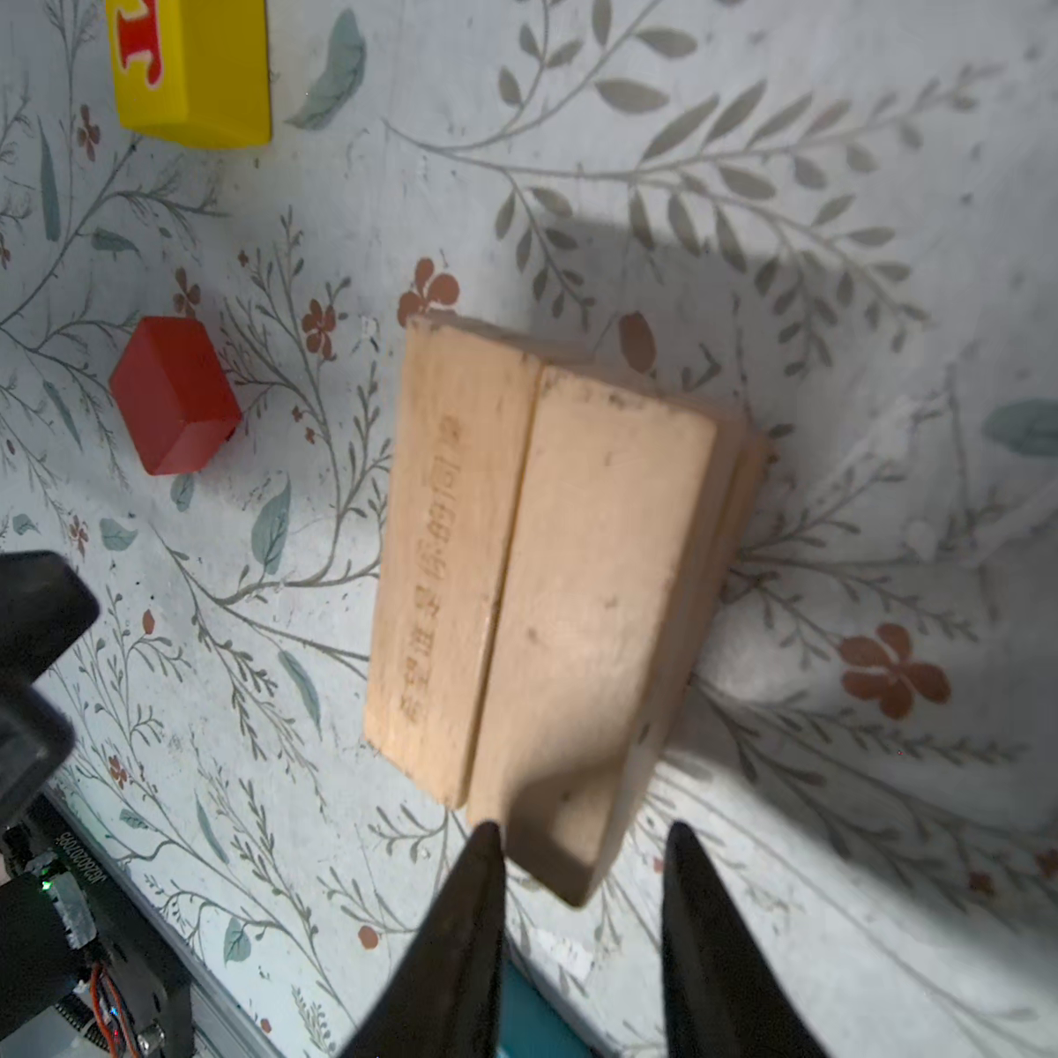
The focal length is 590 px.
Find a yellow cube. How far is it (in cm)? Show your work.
Pixel: (187, 49)
Edge pixels: (113, 74), (267, 74)
Size in the image = 267 - 113 = 154 px
Real size ≈ 3.3 cm
Distance from the camera = focal length × real size / size in the image = 590 × 3.3 / 154 = 12.6 cm
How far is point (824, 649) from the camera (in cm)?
9.3
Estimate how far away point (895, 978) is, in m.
0.10
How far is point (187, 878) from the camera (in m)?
0.25
